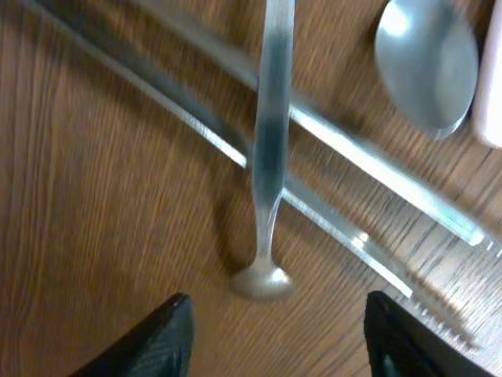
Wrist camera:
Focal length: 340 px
> Project the fingertip-to-small spoon located at (425, 41) vector onto the approach axis: how long is it? Give it in cm. Digits only.
4
> Relative to where the hand is now, is the small spoon located at (425, 41) left or right?
right
> In the wrist cam view, is the small spoon located at (425, 41) up or down from where the gripper points, and by how much? Give it in cm. Digits only. Count up as positive.
+7
> Can you tell me the distance from the gripper's fingers to the thin metal utensil located at (263, 282)? Give it in cm. Digits only.
6
